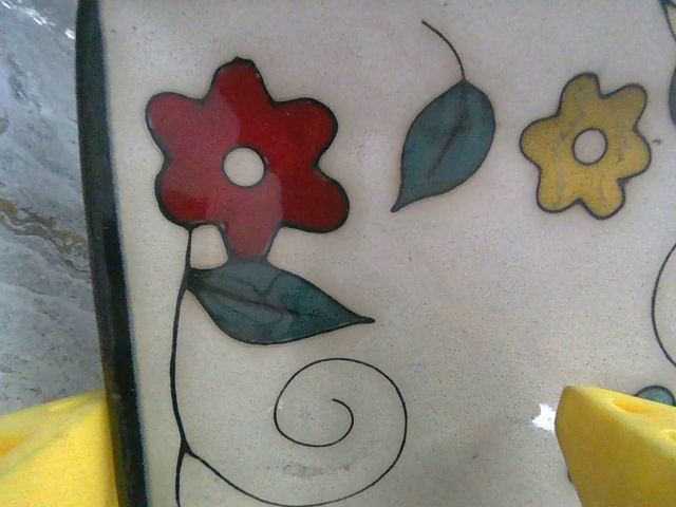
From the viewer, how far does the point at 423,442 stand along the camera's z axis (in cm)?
11.8

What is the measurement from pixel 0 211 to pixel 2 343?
30 mm

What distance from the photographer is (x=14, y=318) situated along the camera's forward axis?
95 millimetres

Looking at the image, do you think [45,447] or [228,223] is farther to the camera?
[228,223]

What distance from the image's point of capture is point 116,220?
102 millimetres

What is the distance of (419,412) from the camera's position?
118 millimetres

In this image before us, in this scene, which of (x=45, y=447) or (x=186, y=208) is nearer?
(x=45, y=447)

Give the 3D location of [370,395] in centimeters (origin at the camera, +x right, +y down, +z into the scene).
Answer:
(0.8, 3.9, 11.6)

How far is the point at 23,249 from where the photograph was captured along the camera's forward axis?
0.10 meters

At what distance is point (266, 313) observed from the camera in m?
0.11

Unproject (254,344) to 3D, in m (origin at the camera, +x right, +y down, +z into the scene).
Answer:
(-0.024, 0.024, 0.109)

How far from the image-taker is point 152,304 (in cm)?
10.4

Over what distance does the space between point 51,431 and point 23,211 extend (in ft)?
0.18

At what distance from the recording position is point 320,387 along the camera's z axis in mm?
113

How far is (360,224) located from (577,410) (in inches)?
2.58

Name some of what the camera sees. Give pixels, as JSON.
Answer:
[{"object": "square plate", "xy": [475, 317]}]

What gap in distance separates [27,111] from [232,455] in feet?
0.32
